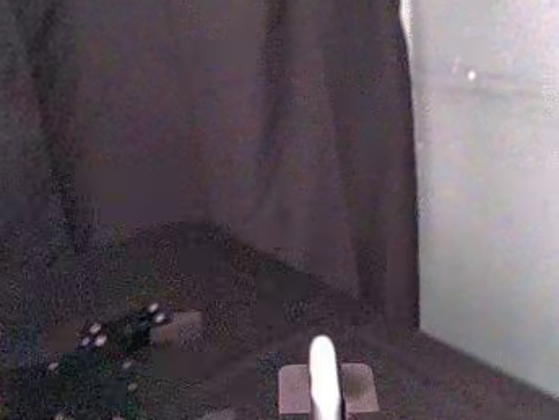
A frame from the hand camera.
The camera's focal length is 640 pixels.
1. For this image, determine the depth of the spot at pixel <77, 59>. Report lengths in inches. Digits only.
30.3
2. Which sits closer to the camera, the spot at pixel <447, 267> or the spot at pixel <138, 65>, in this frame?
spot at pixel <138, 65>
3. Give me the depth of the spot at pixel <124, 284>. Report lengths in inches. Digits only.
30.2
